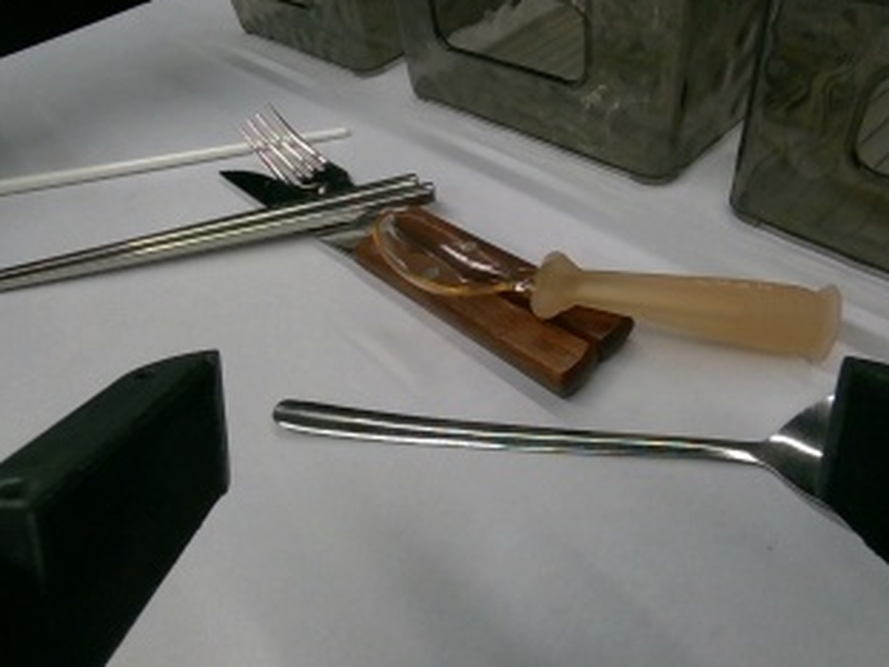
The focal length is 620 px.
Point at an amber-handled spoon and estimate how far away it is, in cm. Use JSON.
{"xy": [767, 317], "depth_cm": 16.2}
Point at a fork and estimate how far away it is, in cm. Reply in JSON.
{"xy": [300, 169], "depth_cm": 27.5}
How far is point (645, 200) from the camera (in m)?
0.224
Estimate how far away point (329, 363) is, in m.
0.195
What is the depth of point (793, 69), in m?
0.170
